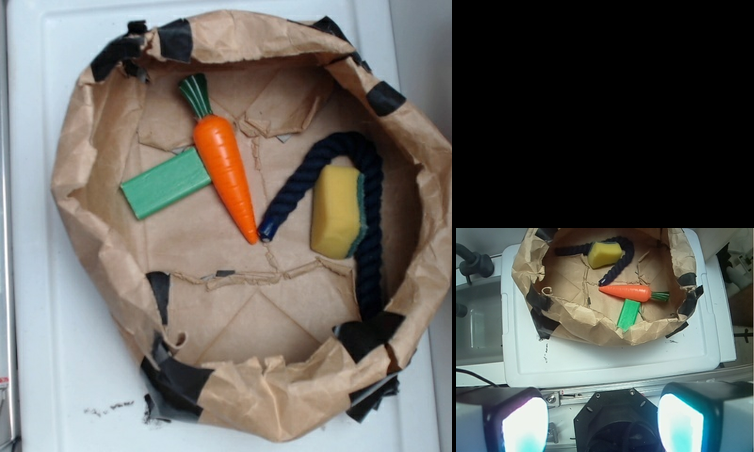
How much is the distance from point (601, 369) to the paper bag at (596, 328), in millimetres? about 127 millimeters
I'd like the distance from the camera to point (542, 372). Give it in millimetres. about 298 millimeters
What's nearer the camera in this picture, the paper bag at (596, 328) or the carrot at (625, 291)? the paper bag
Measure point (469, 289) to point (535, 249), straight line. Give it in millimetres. about 249 millimeters
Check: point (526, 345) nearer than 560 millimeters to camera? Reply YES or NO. YES
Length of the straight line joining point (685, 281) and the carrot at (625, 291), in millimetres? about 112 millimeters
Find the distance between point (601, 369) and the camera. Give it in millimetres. about 296 millimeters
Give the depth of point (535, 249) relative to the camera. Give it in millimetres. about 214 millimeters
